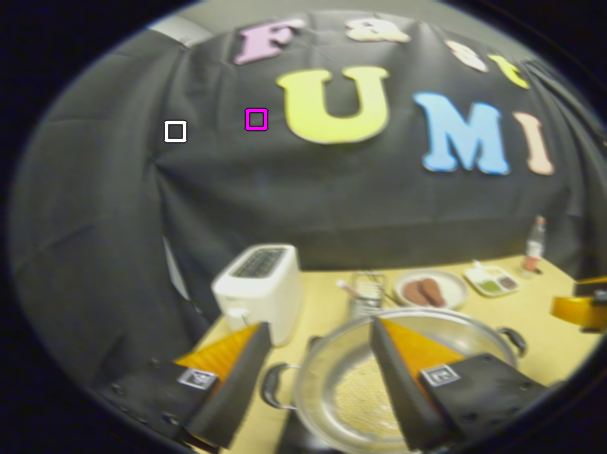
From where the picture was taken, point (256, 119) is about 60.6 centimetres away.
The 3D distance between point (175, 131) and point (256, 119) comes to 34.7 centimetres.
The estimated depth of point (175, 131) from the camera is 63.8 centimetres.
